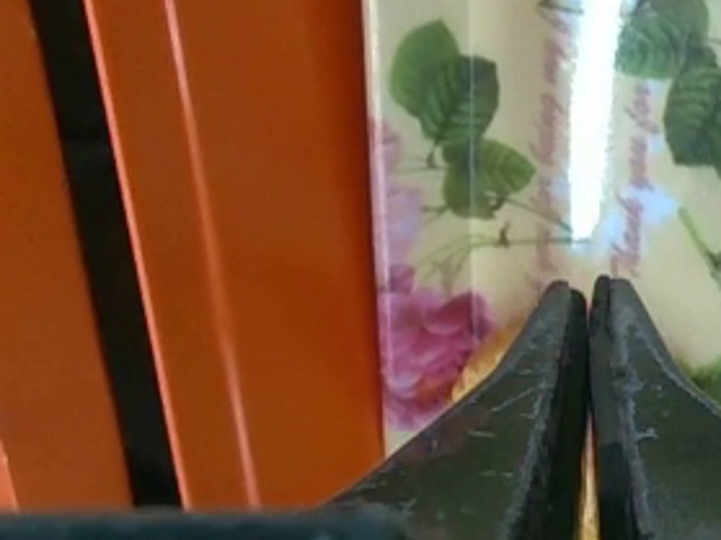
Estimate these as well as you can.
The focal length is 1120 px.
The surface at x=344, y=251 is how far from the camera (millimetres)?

~195 mm

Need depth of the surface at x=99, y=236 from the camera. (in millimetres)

~172 mm

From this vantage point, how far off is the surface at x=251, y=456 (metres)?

~0.191 m

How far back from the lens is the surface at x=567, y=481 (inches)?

~3.9 in

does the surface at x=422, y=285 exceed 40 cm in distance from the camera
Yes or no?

no

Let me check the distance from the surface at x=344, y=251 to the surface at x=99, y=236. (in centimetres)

~4.1 cm

